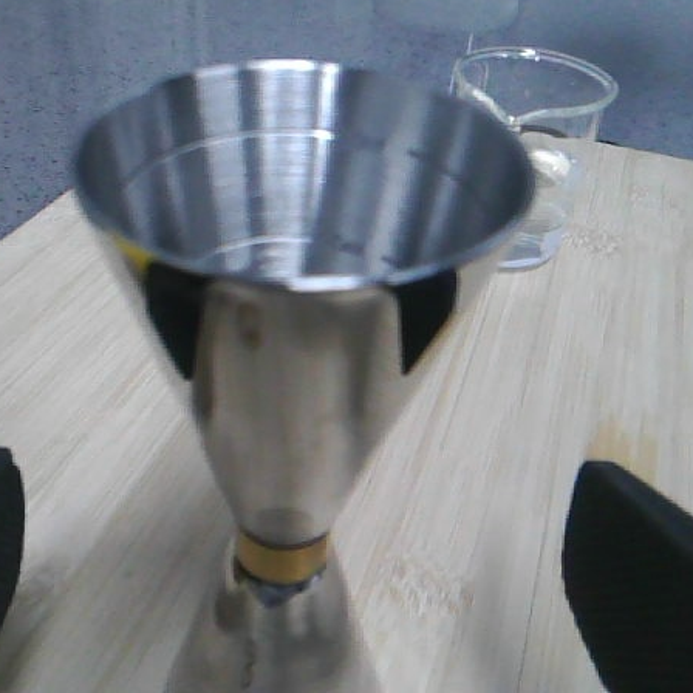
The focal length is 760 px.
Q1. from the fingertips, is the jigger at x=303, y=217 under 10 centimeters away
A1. Yes

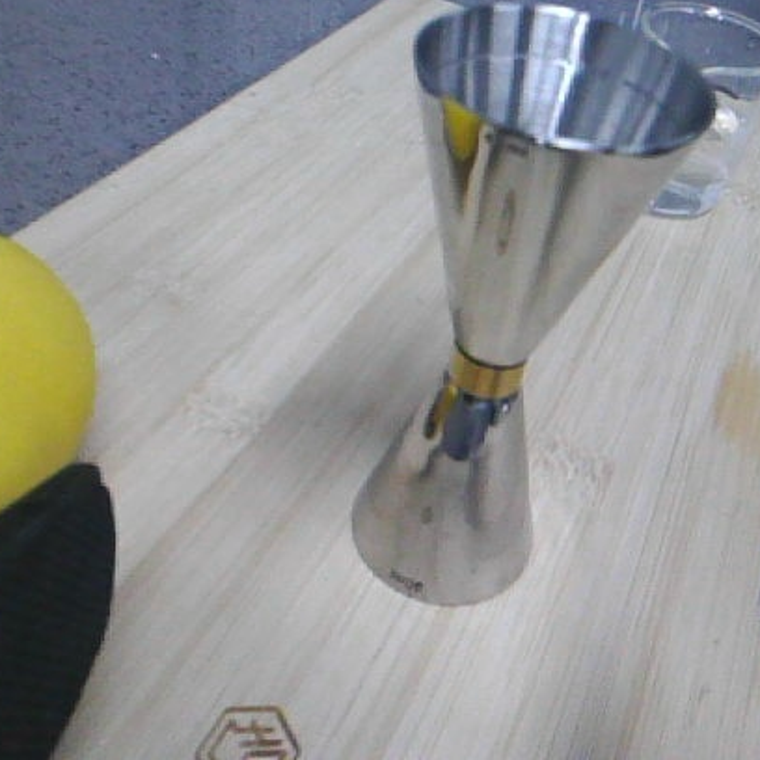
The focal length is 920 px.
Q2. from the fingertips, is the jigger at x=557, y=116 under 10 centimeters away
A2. Yes

